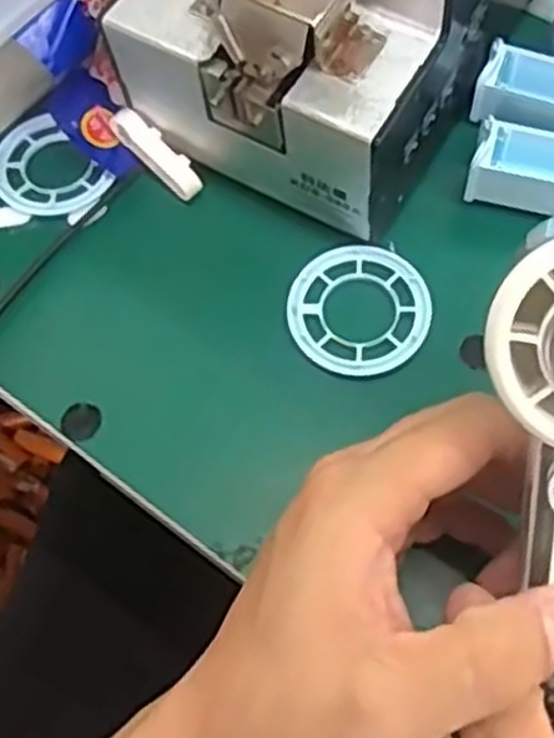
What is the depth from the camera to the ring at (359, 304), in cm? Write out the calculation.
Opposite edges: (285, 312), (433, 312)
Real span parallel to the image plane ≈ 6.1 cm
Span in the image = 433 - 285 = 148 px
Focal length ≈ 910 px
Depth = focal length × real span / span in the image = 910 × 6.1 / 148 = 37.5 cm
